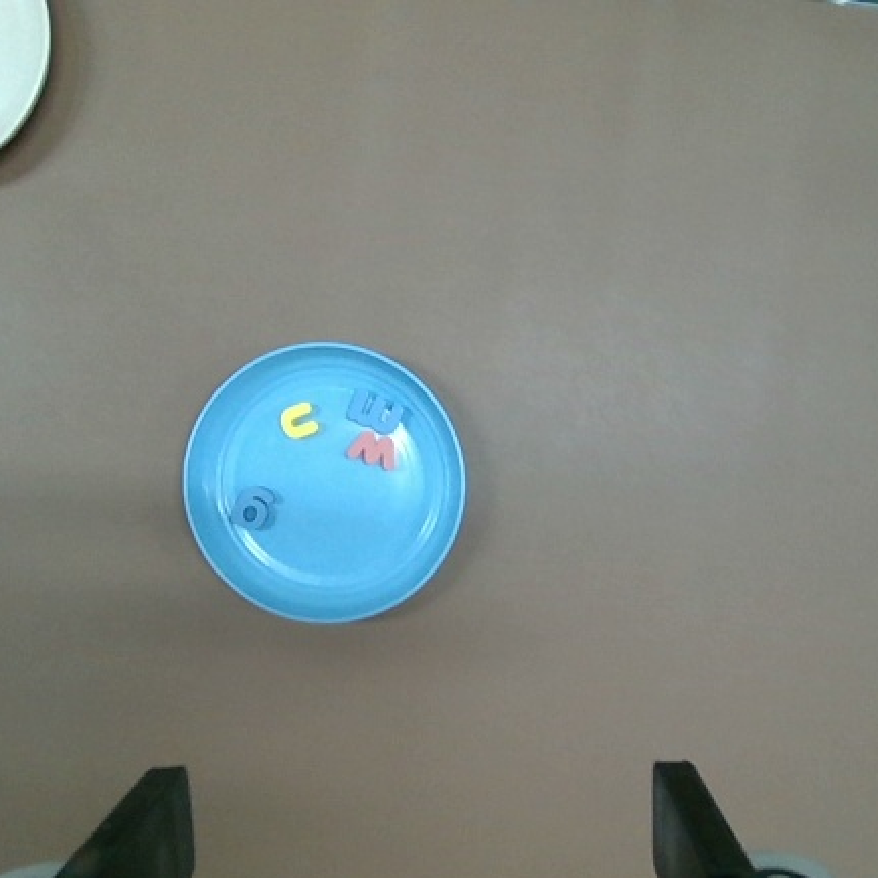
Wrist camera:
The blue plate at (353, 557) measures 199 mm across.
